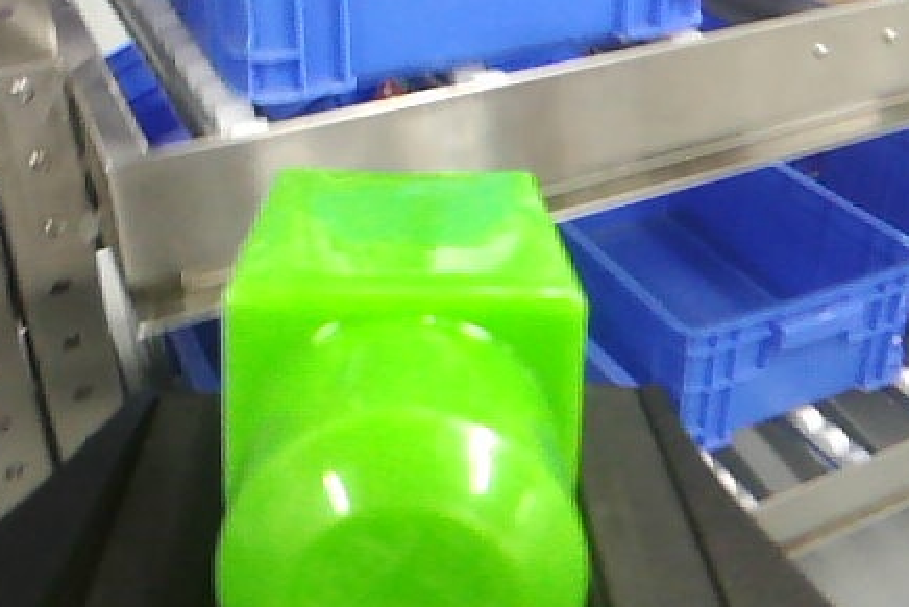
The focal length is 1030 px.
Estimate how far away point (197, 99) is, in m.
0.62
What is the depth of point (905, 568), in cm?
122.7
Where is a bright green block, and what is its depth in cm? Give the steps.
Pixel: (403, 316)
Opposite edges: (224, 440), (582, 440)
Apparent size = 582 - 224 = 358 px
Real size: about 3.4 cm
Distance from the camera = focal length * real size / apparent size = 1030 * 3.4 / 358 = 9.8 cm
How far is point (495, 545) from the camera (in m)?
0.08
